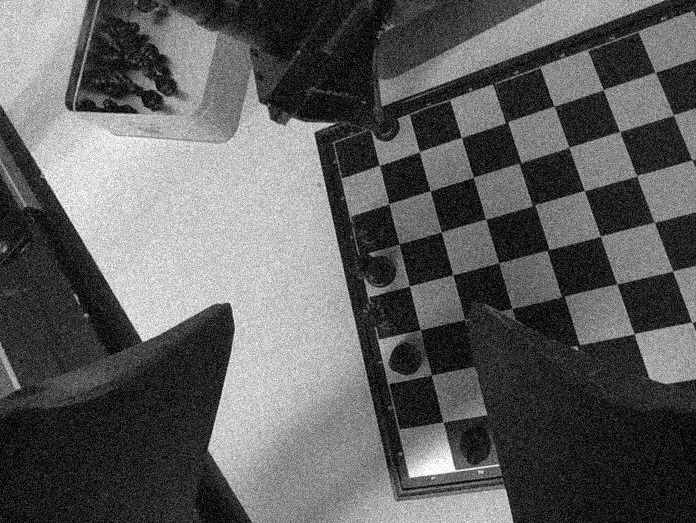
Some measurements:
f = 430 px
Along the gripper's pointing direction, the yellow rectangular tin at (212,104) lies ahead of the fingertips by 28.5 centimetres.
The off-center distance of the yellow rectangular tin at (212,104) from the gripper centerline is 13.0 centimetres to the left.
